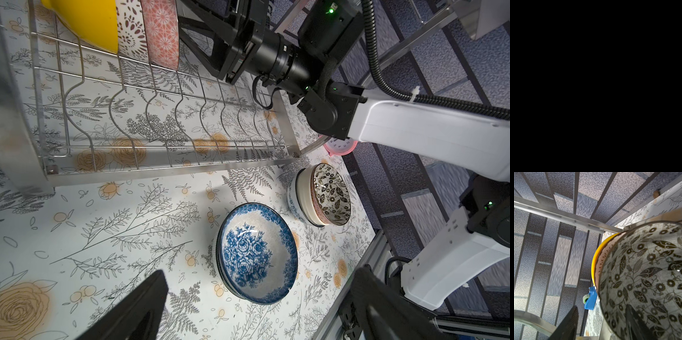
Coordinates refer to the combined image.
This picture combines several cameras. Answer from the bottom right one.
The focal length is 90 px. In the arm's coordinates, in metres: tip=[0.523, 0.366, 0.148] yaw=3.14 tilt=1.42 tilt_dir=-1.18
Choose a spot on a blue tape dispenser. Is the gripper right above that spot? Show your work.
Blue tape dispenser: at (590, 298)
Where the gripper would land: (611, 311)
Error right in the image ≈ -0.411 m
Error up in the image ≈ 0.139 m
Image right, in the arm's axes = (cos(yaw), sin(yaw)) = (cos(3.14), sin(3.14)) = (-1.000, 0.002)
Image up, in the arm's axes = (-sin(yaw), cos(yaw)) = (-0.002, -1.000)
Move = error right × image right + error up × image up = -0.411 × (-1.000, 0.002) + 0.139 × (-0.002, -1.000) = (0.411, -0.140) m
New position = tip + move = (0.523, 0.366) + (0.411, -0.140) = (0.934, 0.226) m
Distance to move = √(0.411² + (-0.140)²) = 0.434 m
Lined up (within 0.02 m)? 0.434 ≥ 0.02, so no
